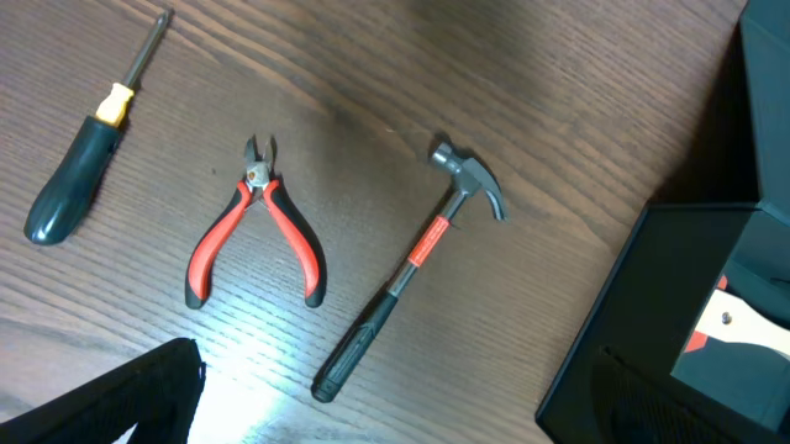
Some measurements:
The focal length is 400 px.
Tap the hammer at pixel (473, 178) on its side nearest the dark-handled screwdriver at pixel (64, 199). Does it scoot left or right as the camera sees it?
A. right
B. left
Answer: A
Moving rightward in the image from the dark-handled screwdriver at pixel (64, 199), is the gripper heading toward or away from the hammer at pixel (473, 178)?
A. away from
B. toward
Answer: B
